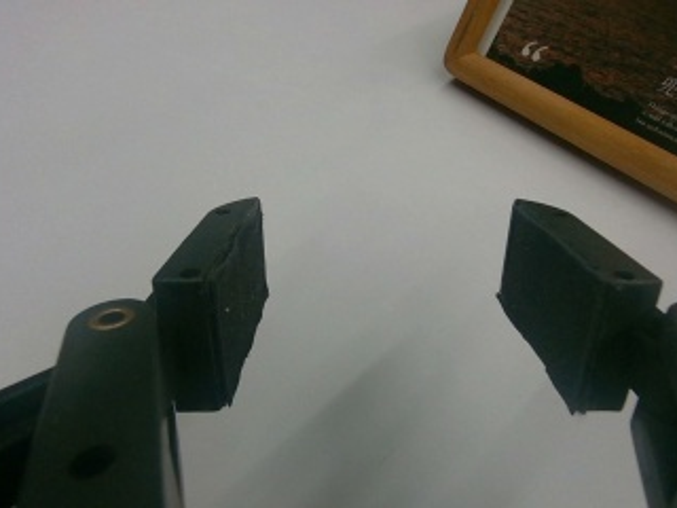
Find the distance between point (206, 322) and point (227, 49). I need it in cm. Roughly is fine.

~24 cm

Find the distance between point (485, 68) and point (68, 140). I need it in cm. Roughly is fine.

~21 cm

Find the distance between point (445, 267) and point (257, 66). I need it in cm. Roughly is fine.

~17 cm

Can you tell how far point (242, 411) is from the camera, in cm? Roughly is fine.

~14 cm

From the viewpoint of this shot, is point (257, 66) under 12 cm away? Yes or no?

no

